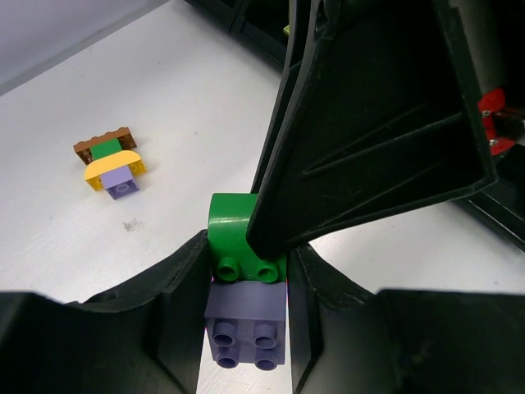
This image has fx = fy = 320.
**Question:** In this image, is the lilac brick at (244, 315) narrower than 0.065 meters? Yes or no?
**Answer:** yes

